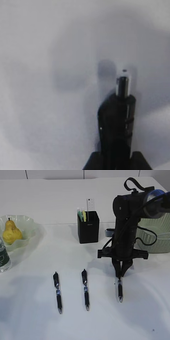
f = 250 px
Prompt: To line the hand up with the pen @ <117, 147>, how far left or right, and how far up or down?
Response: right: 1 mm; up: 13 mm

